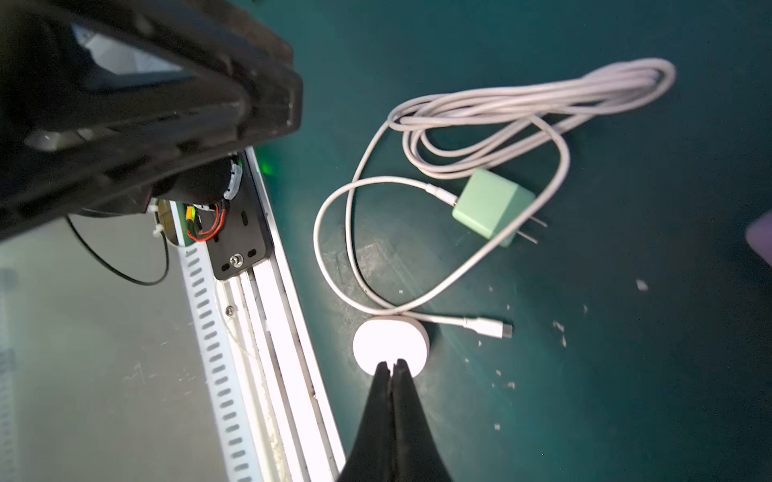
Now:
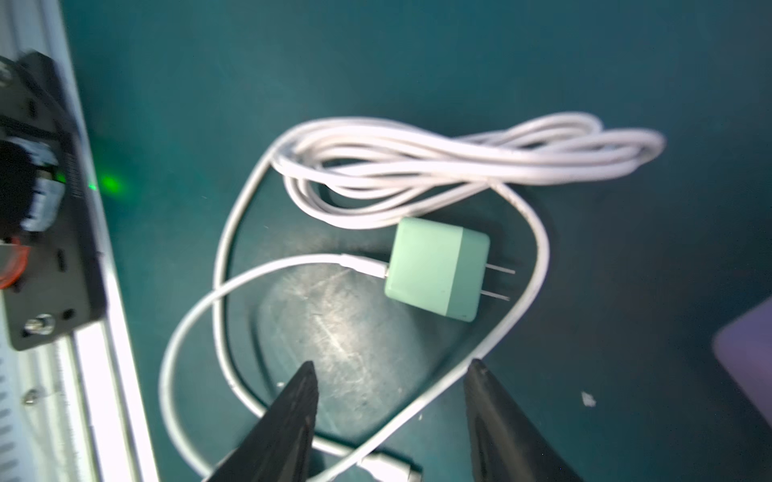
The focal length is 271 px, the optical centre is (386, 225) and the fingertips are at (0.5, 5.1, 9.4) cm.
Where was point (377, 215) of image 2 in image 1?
[458, 166]
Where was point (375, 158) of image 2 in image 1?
[462, 109]
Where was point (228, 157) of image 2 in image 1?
[353, 137]
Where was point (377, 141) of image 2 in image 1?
[465, 101]
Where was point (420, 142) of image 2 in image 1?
[494, 93]
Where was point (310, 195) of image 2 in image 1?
[413, 149]
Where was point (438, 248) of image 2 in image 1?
[495, 191]
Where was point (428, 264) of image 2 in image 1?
[486, 201]
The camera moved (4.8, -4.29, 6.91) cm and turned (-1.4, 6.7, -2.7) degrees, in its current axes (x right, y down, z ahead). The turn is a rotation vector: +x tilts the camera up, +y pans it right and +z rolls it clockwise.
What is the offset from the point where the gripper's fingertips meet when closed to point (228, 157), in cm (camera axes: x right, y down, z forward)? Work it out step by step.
In image 1: (353, 137)
Lens distortion: small
Corrected for the turn = (353, 137) rotated by (1.4, -6.7, 2.7) degrees = (324, 125)
Parallax in x = 324 - 228 = 96 px
Pixels from centre = 324 - 386 = -62 px
Depth = (focal length * move right - pixels from centre * move ahead) / parallax = (271 * 4.8 - (-62) * 6.91) / 96 = (1300.8 - (-428.42)) / 96 = 1729.22 / 96 = 18.0 cm
Right of the camera ≈ -10.5 cm
Down from the camera ≈ -4.2 cm
Offset = (right, down, depth) - fingertips = (-10.5, -4.2, 18.0) - (0.5, 5.1, 9.4) = (-11.0, -9.3, 8.6) cm
Between the fingers? no
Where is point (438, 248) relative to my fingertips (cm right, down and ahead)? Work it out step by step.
In image 1: (495, 191)
Lens distortion: small, but non-square pixels can throw off triangulation
Depth ≈ 13.2 cm
Right of the camera = (x - centre x) * depth / focal length = (438 - 386) * 13.2 / 271 = 2.5 cm
Down from the camera = (y - centre y) * depth / focal length = (248 - 225) * 13.2 / 271 = 1.1 cm
Offset = (right, down, depth) - fingertips = (2.5, 1.1, 13.2) - (0.5, 5.1, 9.4) = (2.0, -4.0, 3.8) cm
Between the fingers? no
